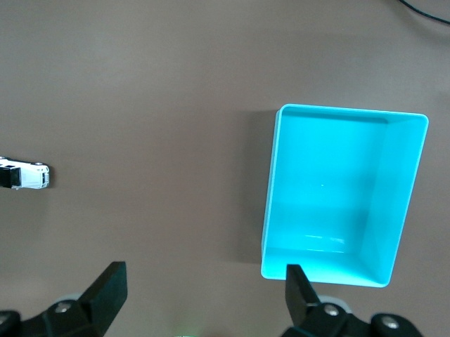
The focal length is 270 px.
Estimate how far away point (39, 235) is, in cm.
61.4
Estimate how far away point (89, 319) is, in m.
0.111
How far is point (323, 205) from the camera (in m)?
0.577
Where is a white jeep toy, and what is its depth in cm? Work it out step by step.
Position in the image: (17, 173)
Opposite edges: (21, 188), (25, 161)
Size in the image = sqrt((25 - 21)^2 + (188 - 161)^2) = 27 px
Actual size ≈ 5.5 cm
Depth = focal length * actual size / size in the image = 270 * 5.5 / 27 = 55.0 cm
